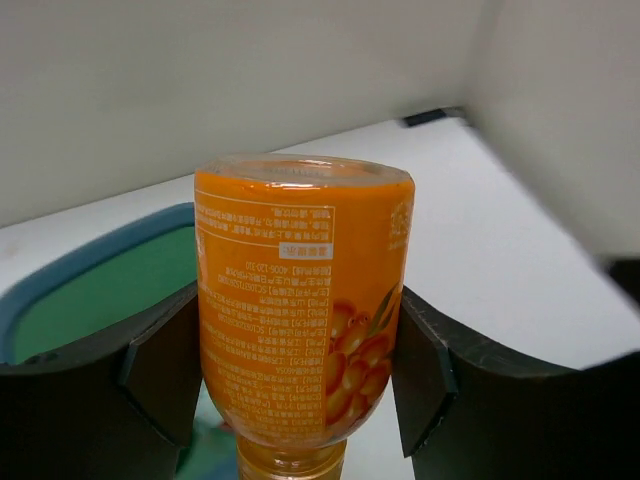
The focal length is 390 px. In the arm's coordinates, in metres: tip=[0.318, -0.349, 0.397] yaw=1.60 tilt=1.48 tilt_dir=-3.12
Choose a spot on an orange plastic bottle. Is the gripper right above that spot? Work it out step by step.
Orange plastic bottle: at (300, 300)
Spot straight below the gripper: (298, 287)
Offset right in the image ≈ 0.001 m
Offset up in the image ≈ -0.026 m
Image right, in the arm's axes = (cos(yaw), sin(yaw)) = (cos(1.60), sin(1.60)) = (-0.029, 1.000)
Image up, in the arm's axes = (-sin(yaw), cos(yaw)) = (-1.000, -0.029)
Move = offset right × image right + offset up × image up = 0.001 × (-0.029, 1.000) + (-0.026) × (-1.000, -0.029) = (0.026, 0.002) m
Target = tip + move = (0.318, -0.349) + (0.026, 0.002) = (0.344, -0.347) m
Length of the move = √(0.026² + 0.002²) = 0.026 m
Lined up (within 0.02 m)? 0.026 ≥ 0.02, so no
